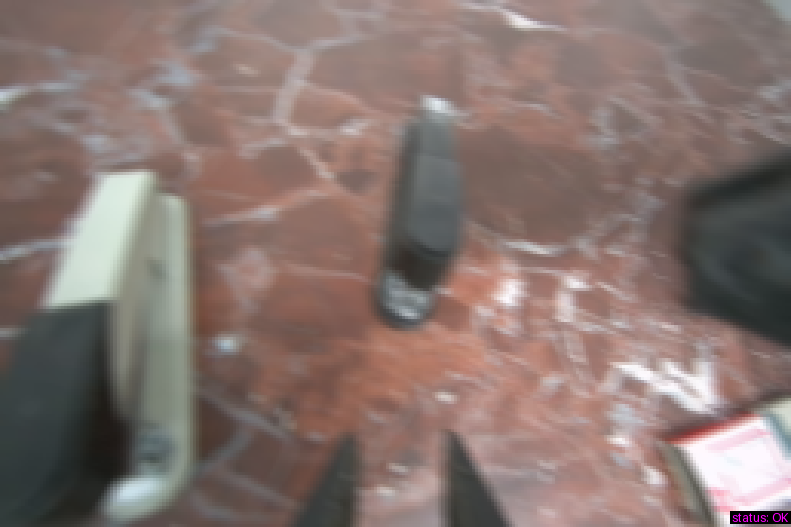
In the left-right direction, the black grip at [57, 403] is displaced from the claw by 105 millimeters to the left.
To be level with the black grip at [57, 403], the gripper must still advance 8 millimeters.
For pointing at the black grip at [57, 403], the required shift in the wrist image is up.
